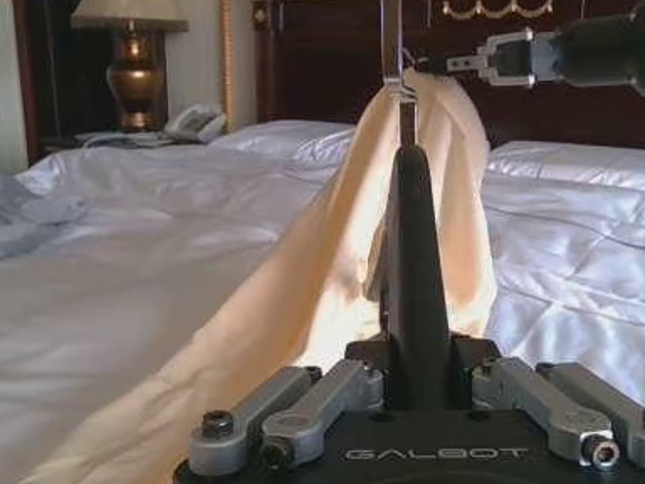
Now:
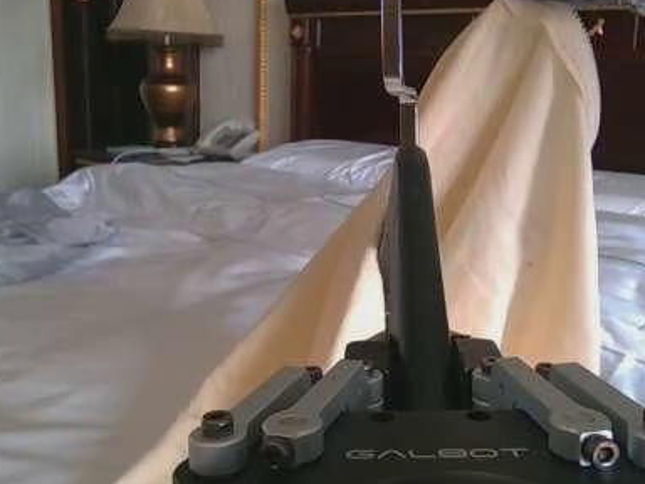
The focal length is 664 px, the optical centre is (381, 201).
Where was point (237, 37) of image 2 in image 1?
[201, 22]
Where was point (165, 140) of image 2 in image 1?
[134, 125]
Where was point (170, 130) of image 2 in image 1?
[138, 115]
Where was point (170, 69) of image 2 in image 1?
[136, 56]
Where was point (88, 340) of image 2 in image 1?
[63, 305]
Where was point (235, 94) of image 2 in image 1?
[202, 79]
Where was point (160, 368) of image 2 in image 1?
[131, 327]
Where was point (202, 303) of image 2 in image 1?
[169, 271]
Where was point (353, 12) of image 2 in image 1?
out of view
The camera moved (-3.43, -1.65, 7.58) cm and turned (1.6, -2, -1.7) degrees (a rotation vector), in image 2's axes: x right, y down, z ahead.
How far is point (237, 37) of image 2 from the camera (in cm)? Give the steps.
Same point in image 1: (201, 22)
Lens distortion: small
Without the rotation = (201, 22) rotated by (-1.6, 2, 1.7) degrees = (232, 38)
Parallax in x = 232 - 237 = -5 px, too small to triangulate
Depth ~ 264.2 cm
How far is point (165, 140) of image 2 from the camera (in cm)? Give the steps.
Same point in image 1: (134, 125)
Lens distortion: small
Without the rotation = (134, 125) rotated by (-1.6, 2, 1.7) degrees = (163, 138)
Parallax in x = 163 - 165 = -2 px, too small to triangulate
Depth ~ 258.9 cm
